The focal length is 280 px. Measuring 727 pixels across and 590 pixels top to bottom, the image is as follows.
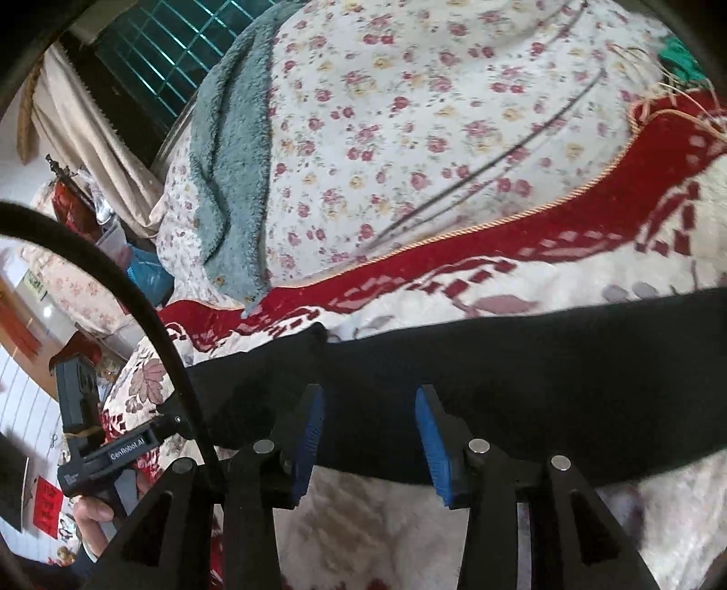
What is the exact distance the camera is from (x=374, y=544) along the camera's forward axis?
0.137m

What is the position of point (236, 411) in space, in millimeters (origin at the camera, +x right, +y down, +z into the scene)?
(-148, 103, 284)

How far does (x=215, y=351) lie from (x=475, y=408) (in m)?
0.547

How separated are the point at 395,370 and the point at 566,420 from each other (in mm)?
126

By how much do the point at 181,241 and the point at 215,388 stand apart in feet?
2.170

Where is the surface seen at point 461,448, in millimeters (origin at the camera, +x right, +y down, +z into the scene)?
(30, 39, 77)

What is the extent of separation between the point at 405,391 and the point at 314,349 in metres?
0.122

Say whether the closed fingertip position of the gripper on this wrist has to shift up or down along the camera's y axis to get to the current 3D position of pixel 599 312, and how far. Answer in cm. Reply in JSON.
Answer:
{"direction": "up", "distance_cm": 4.3}

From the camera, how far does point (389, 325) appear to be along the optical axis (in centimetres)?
27.6

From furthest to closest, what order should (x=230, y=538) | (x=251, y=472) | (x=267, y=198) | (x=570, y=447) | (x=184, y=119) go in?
(x=184, y=119), (x=267, y=198), (x=570, y=447), (x=251, y=472), (x=230, y=538)

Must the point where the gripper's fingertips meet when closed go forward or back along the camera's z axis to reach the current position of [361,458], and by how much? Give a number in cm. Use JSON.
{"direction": "forward", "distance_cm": 5.2}

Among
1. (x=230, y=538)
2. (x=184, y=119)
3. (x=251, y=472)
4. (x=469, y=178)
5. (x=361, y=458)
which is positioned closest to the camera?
(x=230, y=538)

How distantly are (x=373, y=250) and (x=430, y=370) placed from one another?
29.7 centimetres

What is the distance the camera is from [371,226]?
0.418m

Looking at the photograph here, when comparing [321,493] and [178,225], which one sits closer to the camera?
[321,493]

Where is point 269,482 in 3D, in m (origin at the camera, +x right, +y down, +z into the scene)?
(-0.027, 0.045, 0.065)

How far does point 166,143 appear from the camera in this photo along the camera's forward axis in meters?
0.771

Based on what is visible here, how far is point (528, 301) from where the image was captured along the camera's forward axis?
0.208m

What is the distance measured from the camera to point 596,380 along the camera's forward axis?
0.392 feet

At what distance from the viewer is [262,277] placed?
578 mm

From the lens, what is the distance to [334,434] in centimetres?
20.3

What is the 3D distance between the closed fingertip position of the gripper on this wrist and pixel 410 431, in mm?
62

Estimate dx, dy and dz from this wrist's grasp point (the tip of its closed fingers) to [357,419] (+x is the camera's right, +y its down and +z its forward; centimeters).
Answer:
(-0.8, 3.6, 7.0)

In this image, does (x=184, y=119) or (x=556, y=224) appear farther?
(x=184, y=119)

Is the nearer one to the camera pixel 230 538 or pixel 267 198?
pixel 230 538

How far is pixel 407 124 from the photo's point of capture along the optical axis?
13.46 inches

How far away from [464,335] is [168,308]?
2.904 feet
